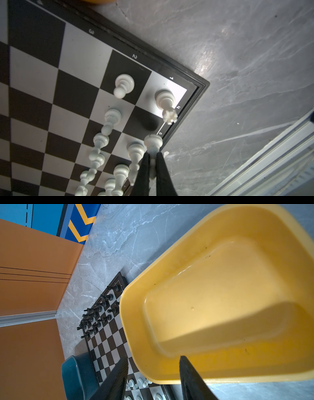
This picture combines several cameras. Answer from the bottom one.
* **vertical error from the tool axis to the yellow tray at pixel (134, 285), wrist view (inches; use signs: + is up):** 0.7
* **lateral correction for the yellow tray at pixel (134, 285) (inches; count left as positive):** 1.3
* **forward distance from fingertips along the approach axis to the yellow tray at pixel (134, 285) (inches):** 5.1
